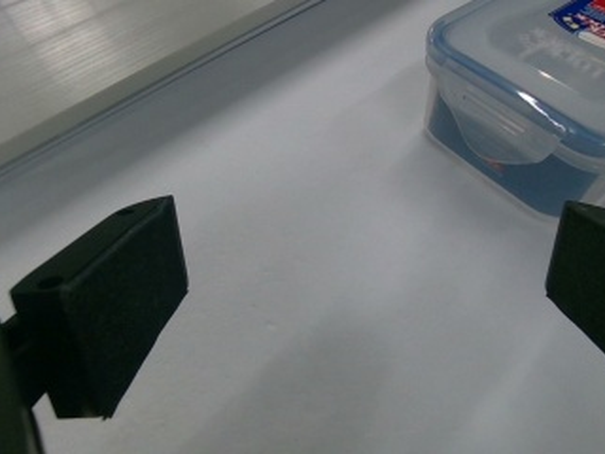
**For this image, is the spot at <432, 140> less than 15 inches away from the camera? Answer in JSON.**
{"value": true}

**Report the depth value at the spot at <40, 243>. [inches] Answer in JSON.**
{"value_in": 7.1}

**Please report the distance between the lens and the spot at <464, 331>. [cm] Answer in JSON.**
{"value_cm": 14.2}

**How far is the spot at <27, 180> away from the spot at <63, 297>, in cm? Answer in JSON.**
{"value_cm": 16.8}

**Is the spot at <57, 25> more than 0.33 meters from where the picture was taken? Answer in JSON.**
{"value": false}

